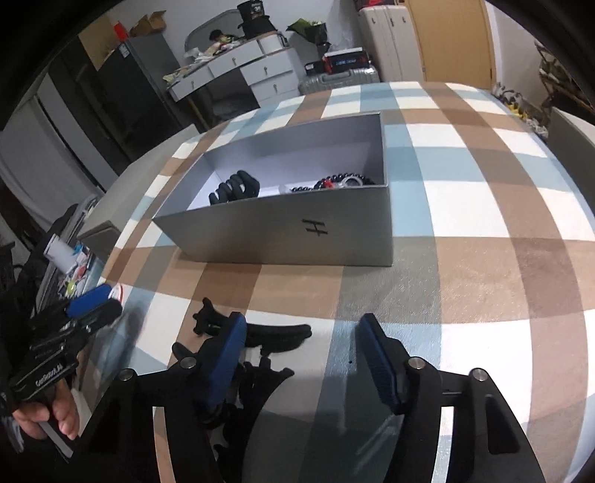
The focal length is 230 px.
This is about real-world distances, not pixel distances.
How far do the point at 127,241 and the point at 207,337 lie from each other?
305 mm

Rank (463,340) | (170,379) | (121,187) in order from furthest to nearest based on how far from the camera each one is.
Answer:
(121,187)
(463,340)
(170,379)

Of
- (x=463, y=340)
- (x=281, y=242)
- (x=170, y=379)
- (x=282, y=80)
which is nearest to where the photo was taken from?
(x=170, y=379)

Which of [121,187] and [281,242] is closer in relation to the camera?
[281,242]

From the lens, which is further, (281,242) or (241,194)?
(241,194)

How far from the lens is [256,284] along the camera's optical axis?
0.557ft

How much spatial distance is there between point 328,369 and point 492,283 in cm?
11.6

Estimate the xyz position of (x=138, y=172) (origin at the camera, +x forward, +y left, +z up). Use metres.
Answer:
(0.433, 0.414, 0.214)

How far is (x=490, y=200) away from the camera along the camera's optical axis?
139mm

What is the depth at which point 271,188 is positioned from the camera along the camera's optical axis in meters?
0.23

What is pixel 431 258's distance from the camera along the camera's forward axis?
134 mm

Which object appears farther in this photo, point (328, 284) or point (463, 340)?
point (328, 284)

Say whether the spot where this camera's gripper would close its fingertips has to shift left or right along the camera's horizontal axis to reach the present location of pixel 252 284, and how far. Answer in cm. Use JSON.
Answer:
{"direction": "left", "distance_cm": 4.0}

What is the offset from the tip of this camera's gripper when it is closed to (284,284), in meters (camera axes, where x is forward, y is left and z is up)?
(0.032, 0.015, 0.018)

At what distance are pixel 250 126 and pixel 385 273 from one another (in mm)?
426

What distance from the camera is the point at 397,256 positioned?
144 millimetres

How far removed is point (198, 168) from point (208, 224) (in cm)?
9.9

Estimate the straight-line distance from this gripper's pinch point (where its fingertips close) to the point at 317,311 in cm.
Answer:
1.4

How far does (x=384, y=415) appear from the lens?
0.09 metres

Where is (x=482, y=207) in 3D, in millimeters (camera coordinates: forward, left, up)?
(139, -142, 40)

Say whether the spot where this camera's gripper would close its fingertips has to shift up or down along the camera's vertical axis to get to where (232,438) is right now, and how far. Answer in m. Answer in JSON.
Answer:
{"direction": "down", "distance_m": 0.072}

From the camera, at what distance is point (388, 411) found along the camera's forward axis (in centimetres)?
9.3

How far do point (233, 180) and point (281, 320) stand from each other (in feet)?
0.41

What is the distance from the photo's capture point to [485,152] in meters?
0.17

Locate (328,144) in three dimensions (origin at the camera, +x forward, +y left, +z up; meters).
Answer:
(0.177, -0.021, 0.096)

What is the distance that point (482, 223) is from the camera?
0.13m

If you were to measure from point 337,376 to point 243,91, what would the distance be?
2.15 meters
